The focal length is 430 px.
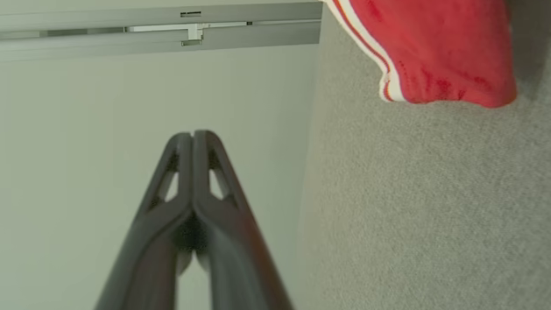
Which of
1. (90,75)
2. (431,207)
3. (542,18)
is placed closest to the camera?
(542,18)

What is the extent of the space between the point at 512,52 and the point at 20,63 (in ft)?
1.824

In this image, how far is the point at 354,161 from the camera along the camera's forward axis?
27.8 centimetres

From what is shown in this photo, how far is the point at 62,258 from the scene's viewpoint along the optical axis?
707 mm

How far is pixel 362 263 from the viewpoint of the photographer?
0.281m

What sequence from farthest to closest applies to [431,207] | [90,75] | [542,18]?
[90,75] > [431,207] > [542,18]

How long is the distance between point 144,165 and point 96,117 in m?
0.109

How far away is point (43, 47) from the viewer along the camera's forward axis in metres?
0.516

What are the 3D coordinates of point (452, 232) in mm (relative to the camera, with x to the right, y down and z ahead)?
(71, 31, 201)

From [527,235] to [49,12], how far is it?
54.0 cm

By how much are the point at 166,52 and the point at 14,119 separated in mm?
242

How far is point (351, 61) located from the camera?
0.897 feet

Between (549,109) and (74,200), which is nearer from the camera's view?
(549,109)

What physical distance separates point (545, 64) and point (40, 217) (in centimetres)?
69.5

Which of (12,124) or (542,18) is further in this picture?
(12,124)

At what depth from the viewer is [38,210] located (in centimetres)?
64.5

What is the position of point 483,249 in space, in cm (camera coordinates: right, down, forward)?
(7.7, 3.4, 18.5)

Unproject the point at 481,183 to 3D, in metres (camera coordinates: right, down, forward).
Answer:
(0.075, 0.010, 0.181)

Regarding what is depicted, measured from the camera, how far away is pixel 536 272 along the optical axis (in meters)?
0.163

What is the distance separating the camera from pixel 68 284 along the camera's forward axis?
2.437 feet

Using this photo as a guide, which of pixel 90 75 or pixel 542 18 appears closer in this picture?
pixel 542 18

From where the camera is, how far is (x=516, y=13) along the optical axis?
158 millimetres

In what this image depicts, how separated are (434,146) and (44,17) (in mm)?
500
